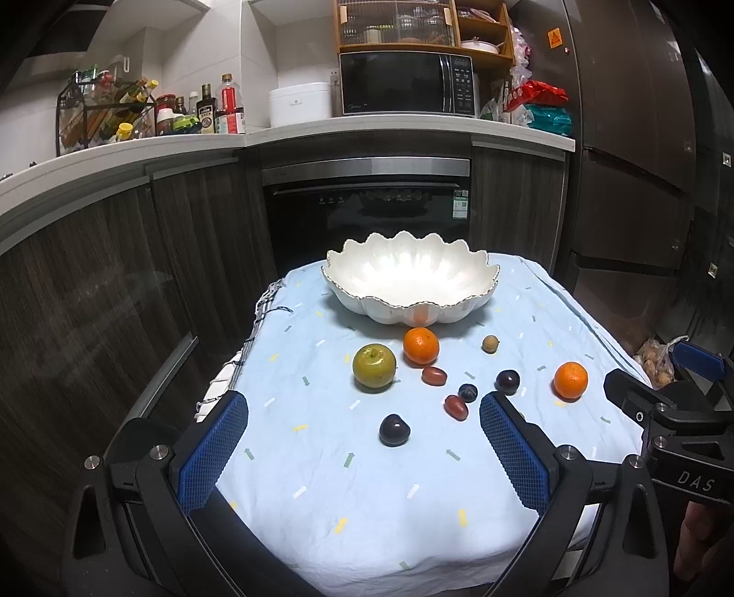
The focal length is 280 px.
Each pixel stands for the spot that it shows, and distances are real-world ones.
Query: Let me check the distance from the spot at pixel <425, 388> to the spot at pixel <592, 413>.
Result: 20.8 cm
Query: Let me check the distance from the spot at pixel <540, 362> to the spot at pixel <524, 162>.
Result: 61.3 cm
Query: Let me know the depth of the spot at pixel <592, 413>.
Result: 22.4 cm
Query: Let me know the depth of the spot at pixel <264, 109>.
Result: 80.8 cm
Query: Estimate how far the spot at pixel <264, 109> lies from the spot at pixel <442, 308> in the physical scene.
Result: 101.1 cm
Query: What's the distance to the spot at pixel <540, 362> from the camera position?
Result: 30.8 cm
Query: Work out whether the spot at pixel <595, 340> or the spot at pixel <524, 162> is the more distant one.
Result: The spot at pixel <524, 162>
